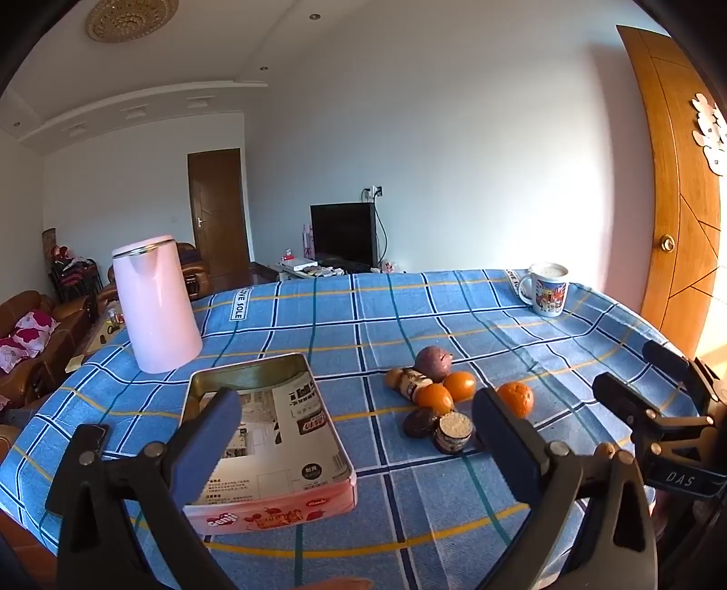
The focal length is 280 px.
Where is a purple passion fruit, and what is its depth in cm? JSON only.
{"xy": [434, 363], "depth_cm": 31.5}
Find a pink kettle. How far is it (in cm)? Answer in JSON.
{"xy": [155, 304], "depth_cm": 35.0}
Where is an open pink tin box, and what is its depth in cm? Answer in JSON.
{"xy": [273, 445], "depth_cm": 25.2}
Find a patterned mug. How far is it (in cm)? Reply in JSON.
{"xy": [548, 288], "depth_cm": 46.5}
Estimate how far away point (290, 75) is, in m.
2.213
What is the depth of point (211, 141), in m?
3.309
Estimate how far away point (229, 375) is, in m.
0.320
